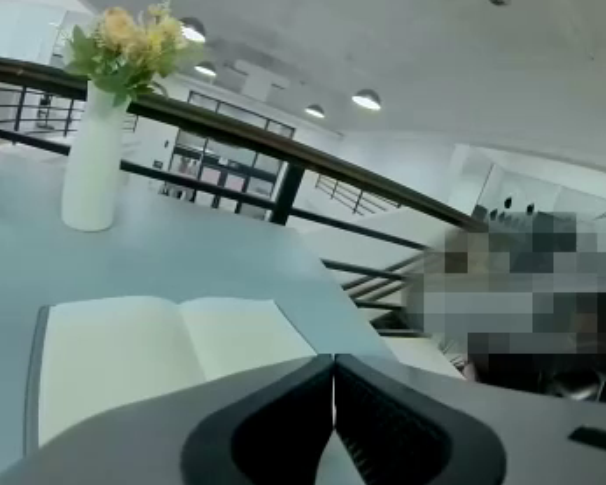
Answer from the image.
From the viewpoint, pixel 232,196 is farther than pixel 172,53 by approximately 2 ft.
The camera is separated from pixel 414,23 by 9 ft.
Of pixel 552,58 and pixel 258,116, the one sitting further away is pixel 258,116.
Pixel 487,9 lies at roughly 6 ft from the camera.
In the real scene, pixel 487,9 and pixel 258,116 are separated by 19 ft, point to point.
